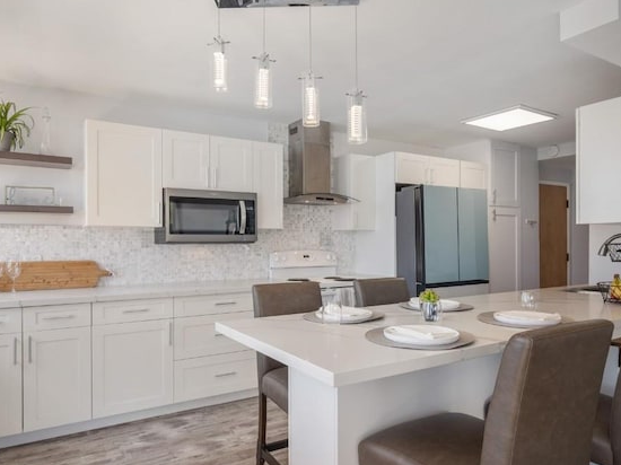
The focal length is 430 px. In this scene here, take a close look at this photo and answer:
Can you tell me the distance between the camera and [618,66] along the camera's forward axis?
8.99 feet

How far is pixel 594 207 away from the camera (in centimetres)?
301

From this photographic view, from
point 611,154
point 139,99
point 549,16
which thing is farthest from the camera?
point 139,99

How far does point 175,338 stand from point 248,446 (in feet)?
3.14

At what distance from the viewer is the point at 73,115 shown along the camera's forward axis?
3.34m

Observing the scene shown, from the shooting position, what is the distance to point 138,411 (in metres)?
2.99

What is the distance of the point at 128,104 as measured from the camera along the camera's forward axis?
3556 millimetres

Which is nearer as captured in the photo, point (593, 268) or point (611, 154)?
point (611, 154)

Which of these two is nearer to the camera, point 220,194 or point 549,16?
point 549,16

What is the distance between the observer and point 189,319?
10.4 ft

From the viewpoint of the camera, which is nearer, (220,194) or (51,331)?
(51,331)

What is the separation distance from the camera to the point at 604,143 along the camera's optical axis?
2.97 meters

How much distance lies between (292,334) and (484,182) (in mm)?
4028

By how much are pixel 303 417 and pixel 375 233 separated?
121 inches

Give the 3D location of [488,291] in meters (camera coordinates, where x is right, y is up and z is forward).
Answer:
(1.89, -0.63, 4.61)

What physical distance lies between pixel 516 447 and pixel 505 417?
0.26 feet

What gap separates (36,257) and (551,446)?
3.35 meters

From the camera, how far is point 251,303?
343 cm

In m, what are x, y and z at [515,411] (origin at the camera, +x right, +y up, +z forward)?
(0.49, -0.43, 1.04)

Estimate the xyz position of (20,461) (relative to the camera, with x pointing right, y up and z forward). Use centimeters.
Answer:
(-167, -132, 243)

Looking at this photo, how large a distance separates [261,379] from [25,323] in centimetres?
157

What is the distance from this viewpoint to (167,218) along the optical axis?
10.9ft

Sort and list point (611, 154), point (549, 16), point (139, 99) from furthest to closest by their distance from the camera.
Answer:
point (139, 99), point (611, 154), point (549, 16)
